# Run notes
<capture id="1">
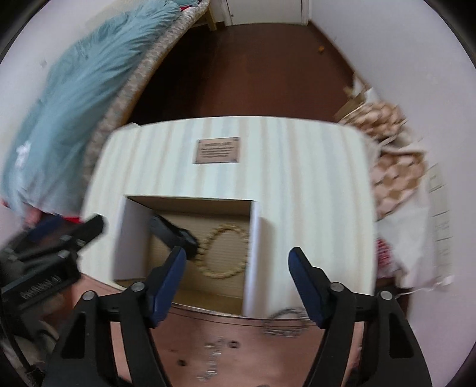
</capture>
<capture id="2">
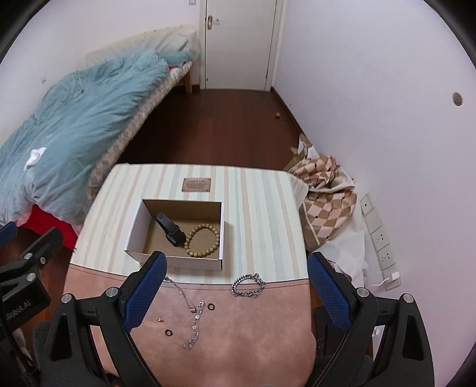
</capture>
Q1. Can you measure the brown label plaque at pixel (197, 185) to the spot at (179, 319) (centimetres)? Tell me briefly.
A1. Roughly 32.9 centimeters in a straight line.

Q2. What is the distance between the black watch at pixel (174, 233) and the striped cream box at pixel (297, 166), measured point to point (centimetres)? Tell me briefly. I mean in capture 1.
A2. Best guess: 19.9 centimeters.

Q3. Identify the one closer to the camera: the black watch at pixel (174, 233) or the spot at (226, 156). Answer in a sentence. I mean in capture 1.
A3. That's the black watch at pixel (174, 233).

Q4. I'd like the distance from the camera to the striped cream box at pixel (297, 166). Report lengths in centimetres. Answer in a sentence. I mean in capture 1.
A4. That's 26.5 centimeters.

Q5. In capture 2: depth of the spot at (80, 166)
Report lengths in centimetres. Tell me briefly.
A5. Close to 39.8 centimeters.

